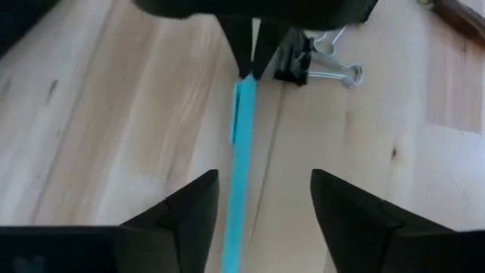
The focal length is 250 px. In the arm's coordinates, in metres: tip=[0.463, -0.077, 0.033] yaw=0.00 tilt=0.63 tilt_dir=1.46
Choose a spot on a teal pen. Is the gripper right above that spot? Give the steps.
Teal pen: pixel (240, 167)
Going straight down, the gripper lands at: (257, 188)
Gap right in the picture ≈ -0.009 m
Gap up in the picture ≈ 0.012 m
Picture right, in the arm's axes = (cos(yaw), sin(yaw)) = (cos(0.00), sin(0.00)) = (1.000, 0.000)
Picture up, in the arm's axes = (-sin(yaw), cos(yaw)) = (0.000, 1.000)
Move = gap right × picture right + gap up × picture up = -0.009 × (1.000, 0.000) + 0.012 × (0.000, 1.000) = (-0.009, 0.012) m
Goal = tip + move = (0.463, -0.077) + (-0.009, 0.012) = (0.454, -0.065) m
Length of the move = √((-0.009)² + 0.012²) = 0.015 m
Lined up (within 0.02 m)? 0.015 < 0.02, so yes
